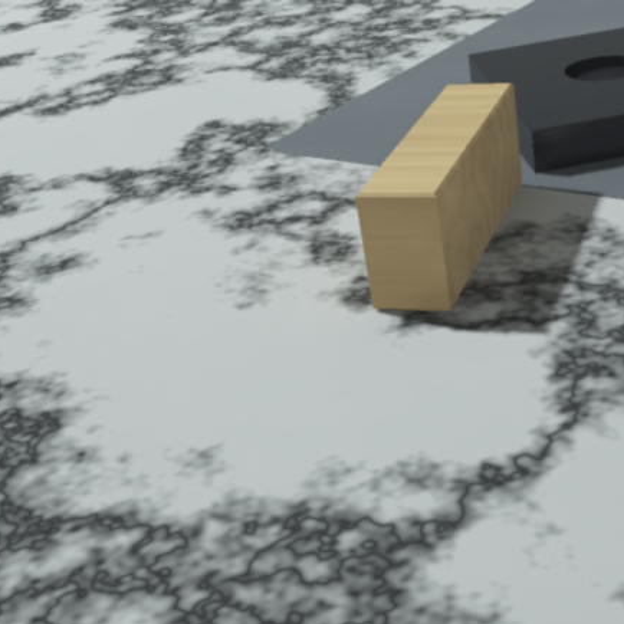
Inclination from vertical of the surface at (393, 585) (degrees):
90
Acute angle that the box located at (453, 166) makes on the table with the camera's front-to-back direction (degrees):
26
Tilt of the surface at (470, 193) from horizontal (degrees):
90
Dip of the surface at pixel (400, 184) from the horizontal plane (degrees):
0
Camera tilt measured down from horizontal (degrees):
27
